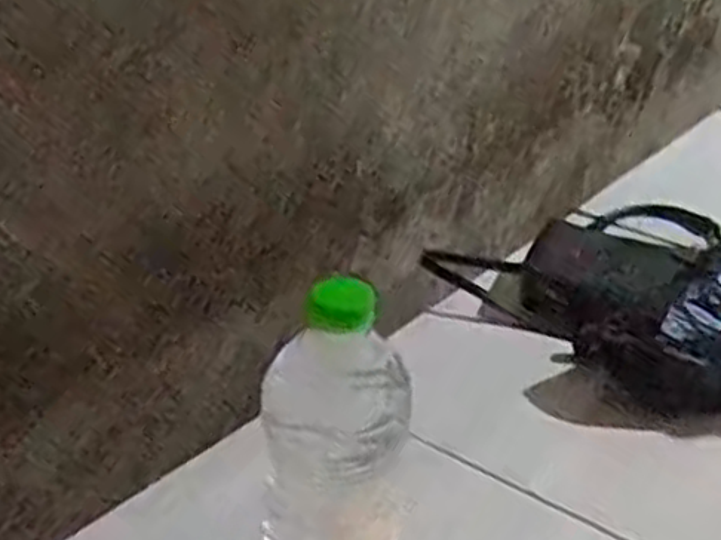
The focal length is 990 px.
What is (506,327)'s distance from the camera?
96.2 cm

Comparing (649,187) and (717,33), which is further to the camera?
(717,33)

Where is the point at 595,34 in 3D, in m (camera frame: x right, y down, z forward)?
(0.459, -0.459, 1.922)

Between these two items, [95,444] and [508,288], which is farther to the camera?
[95,444]

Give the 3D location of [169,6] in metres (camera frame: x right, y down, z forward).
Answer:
(-0.198, -0.274, 1.047)

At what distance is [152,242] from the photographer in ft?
3.864

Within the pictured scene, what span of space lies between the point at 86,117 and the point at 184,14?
0.159 metres

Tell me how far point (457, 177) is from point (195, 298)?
57.3 cm

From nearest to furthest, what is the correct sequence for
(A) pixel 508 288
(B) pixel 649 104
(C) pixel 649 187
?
1. (A) pixel 508 288
2. (C) pixel 649 187
3. (B) pixel 649 104

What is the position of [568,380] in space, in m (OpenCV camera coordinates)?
(0.190, 0.101, 0.898)

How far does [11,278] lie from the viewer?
3.271 ft

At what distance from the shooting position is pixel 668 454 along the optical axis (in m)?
0.827

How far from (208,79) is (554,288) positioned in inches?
18.53

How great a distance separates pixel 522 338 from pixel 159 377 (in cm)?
52.8

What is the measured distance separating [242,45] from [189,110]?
10.2cm

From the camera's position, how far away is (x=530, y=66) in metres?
1.724

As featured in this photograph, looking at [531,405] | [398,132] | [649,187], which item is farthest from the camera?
[398,132]

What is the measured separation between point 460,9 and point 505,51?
0.173m

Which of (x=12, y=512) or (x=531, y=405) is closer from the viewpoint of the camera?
(x=531, y=405)

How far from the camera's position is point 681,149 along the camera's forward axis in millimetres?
1408

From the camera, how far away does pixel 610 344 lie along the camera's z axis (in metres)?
0.904

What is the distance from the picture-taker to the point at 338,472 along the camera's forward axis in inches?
19.47

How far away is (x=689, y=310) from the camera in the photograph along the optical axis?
84.4 centimetres
